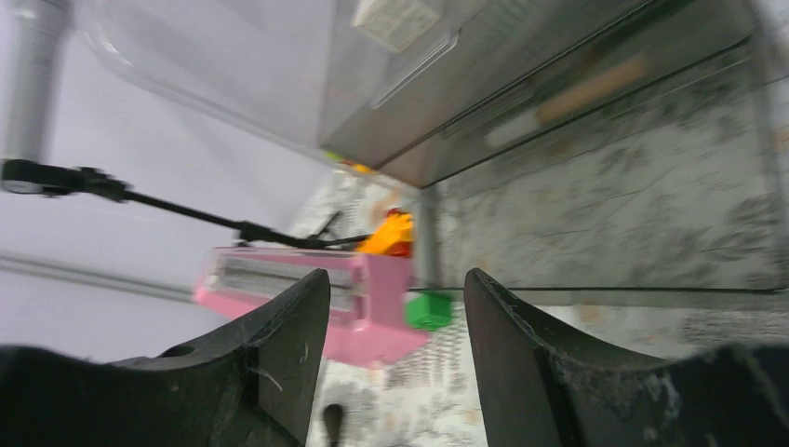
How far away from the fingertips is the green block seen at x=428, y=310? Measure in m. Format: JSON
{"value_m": 0.206}
